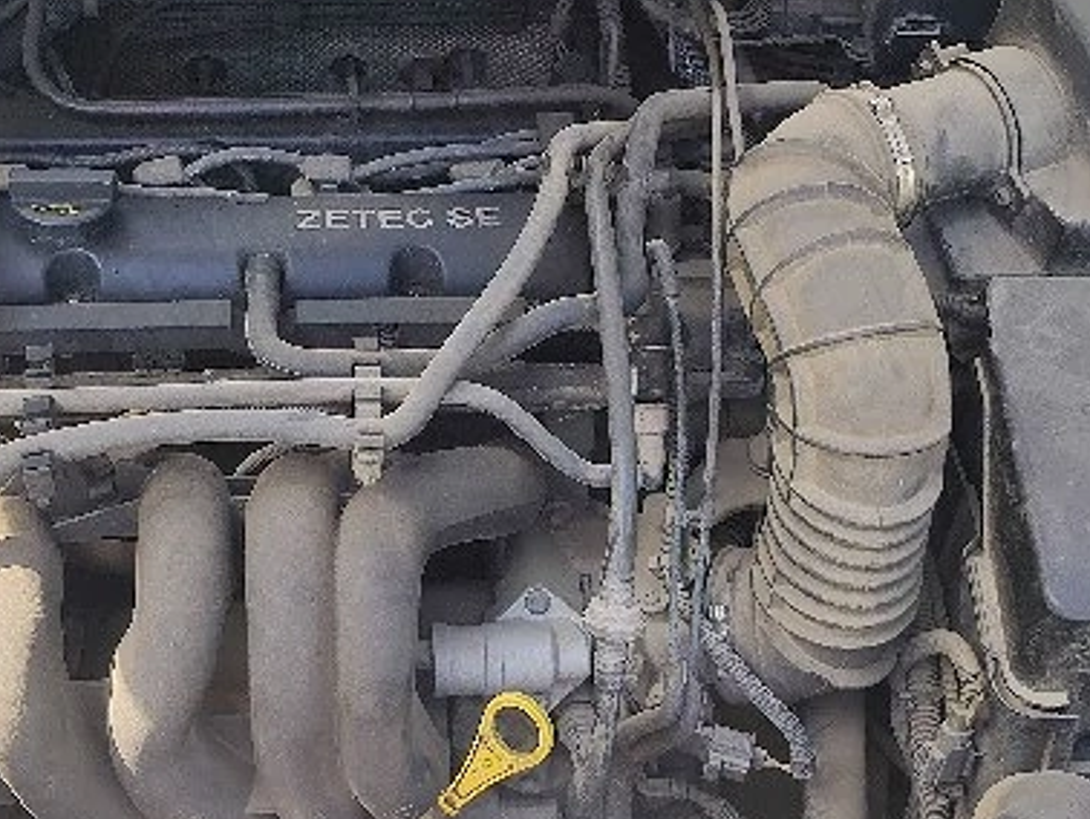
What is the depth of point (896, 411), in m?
0.989
